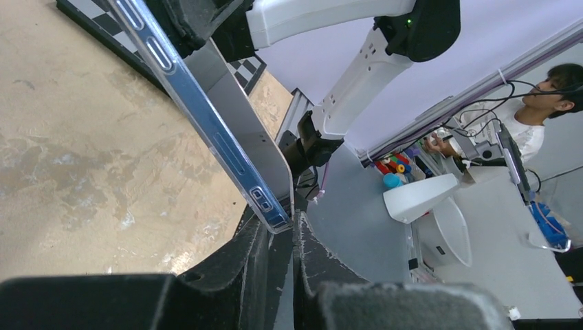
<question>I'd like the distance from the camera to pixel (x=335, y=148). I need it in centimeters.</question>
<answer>55.6 cm</answer>
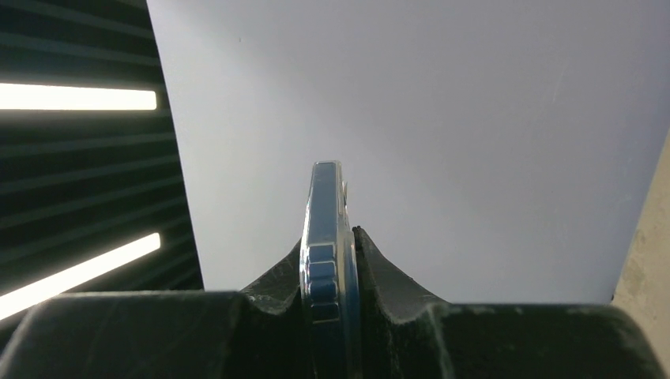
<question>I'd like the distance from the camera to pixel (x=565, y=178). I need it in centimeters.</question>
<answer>53.2 cm</answer>
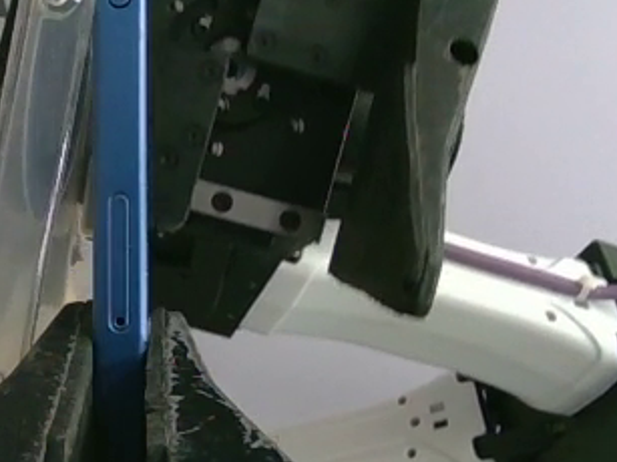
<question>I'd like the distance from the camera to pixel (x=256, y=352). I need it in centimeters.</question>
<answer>86.7 cm</answer>
